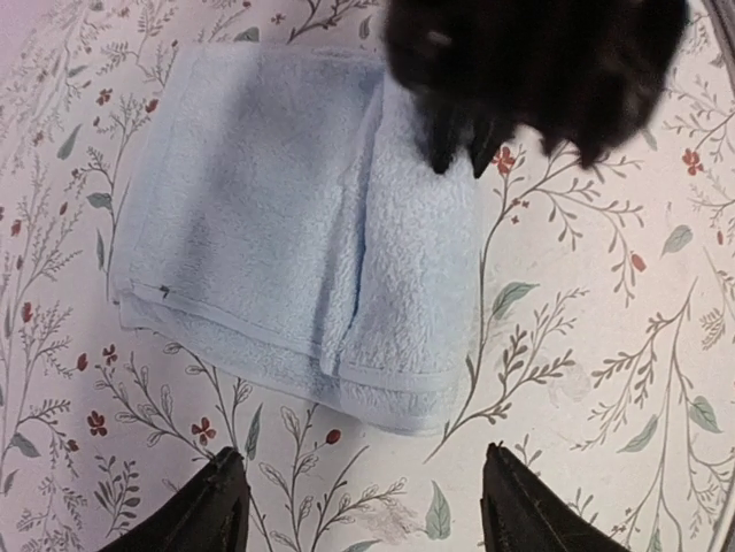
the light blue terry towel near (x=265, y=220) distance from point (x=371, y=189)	6.0 centimeters
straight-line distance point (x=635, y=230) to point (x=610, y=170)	3.6 centimeters
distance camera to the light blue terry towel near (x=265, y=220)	18.3 centimeters
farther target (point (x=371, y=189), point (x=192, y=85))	Point (x=192, y=85)
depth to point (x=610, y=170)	18.2 centimeters
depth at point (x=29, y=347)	20.3 centimeters
